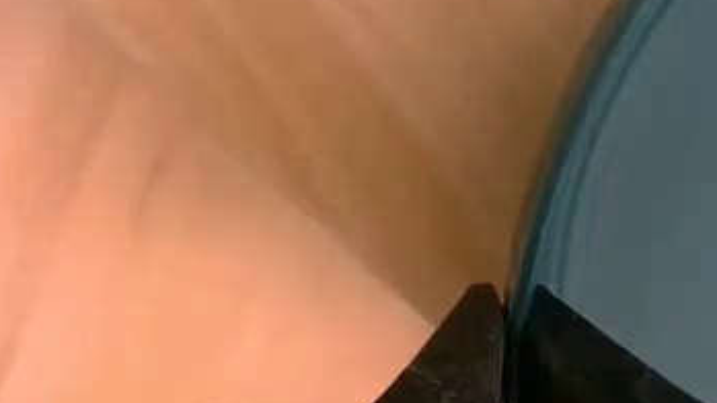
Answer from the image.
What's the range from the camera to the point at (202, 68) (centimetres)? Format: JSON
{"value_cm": 12.5}
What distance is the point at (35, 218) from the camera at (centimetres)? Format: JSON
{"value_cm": 16.5}
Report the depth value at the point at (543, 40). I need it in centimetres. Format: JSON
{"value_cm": 13.6}
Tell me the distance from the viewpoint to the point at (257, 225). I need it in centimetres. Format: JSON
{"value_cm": 17.7}
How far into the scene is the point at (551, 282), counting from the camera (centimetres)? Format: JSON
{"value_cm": 10.9}
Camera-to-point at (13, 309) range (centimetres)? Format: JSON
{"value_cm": 16.9}
